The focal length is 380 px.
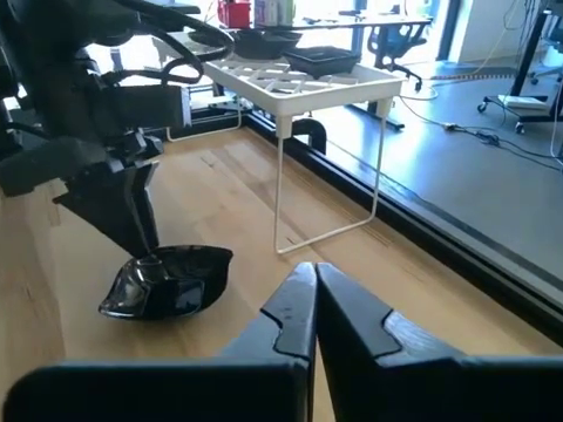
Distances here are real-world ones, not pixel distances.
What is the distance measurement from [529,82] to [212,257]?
445.0cm

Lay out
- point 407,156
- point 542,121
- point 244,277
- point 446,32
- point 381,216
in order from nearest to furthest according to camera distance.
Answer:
1. point 244,277
2. point 381,216
3. point 407,156
4. point 542,121
5. point 446,32

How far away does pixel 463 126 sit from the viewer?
3.127 meters

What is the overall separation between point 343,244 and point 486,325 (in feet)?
0.474

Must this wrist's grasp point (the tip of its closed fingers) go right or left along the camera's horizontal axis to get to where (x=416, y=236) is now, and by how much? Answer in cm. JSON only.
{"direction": "right", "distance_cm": 12.6}

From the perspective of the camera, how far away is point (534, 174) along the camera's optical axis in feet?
8.028

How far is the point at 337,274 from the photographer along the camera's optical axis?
9.5 centimetres

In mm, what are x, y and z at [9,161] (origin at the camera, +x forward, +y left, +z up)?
(221, 159, 29)

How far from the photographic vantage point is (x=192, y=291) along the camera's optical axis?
29.3 cm

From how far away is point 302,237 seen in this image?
394mm

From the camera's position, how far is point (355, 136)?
2.914 m

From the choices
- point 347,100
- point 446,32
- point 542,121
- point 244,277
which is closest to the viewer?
point 347,100

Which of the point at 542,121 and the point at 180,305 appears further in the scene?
the point at 542,121

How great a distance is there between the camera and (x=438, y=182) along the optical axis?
7.642ft

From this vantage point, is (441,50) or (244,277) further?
(441,50)

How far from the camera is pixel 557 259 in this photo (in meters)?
1.716

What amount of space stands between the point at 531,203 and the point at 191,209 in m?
2.284

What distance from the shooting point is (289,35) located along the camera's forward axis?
0.437 meters

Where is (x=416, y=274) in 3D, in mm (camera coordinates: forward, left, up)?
(348, -125, -59)

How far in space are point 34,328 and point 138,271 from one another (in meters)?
0.087

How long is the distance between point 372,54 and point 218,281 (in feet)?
12.336

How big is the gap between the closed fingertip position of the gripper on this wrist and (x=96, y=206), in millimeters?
235

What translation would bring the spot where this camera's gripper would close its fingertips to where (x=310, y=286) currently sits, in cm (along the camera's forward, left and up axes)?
(-2.3, 0.5, 0.1)

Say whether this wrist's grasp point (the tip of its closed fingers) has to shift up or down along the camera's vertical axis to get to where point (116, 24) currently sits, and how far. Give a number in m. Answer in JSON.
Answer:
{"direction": "up", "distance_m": 0.137}

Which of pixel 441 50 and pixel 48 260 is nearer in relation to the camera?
pixel 48 260

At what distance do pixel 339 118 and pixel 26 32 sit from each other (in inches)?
124.76

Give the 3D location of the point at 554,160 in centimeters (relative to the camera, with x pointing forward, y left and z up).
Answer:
(263.1, -191.8, 35.9)
